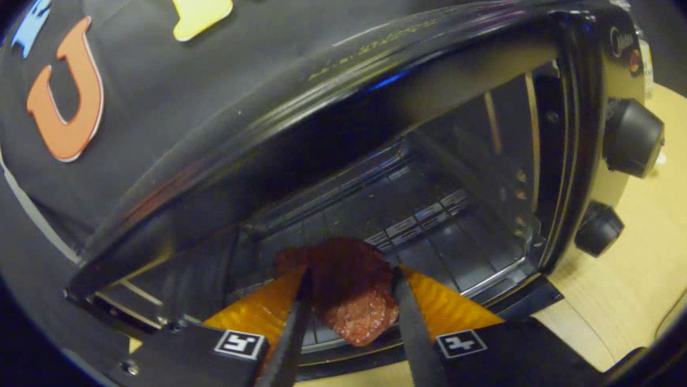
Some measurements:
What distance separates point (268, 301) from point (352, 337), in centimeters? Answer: 5.2 centimeters
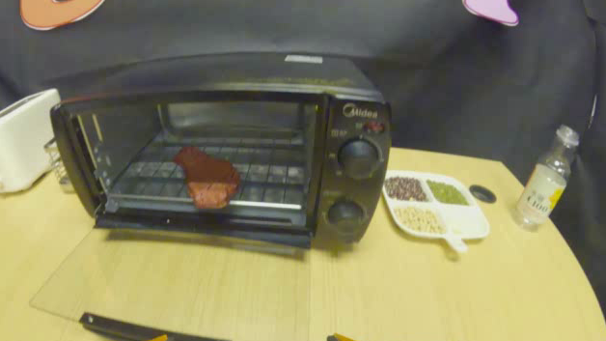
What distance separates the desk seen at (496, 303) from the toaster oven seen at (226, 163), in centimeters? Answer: 38.8 centimeters
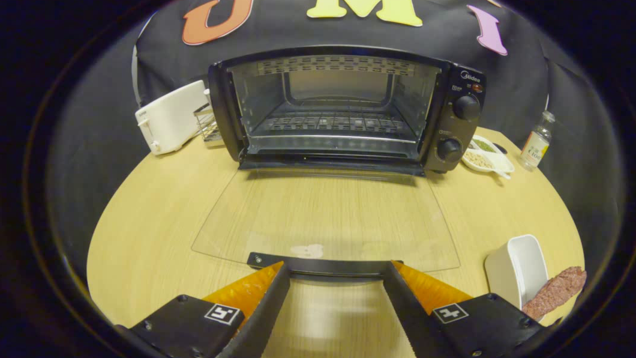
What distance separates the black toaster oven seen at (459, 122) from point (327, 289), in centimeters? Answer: 27.0 centimeters
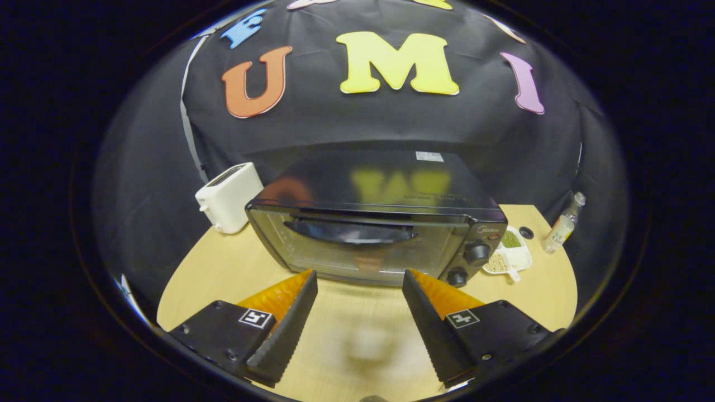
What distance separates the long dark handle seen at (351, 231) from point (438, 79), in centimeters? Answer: 56.6 centimeters
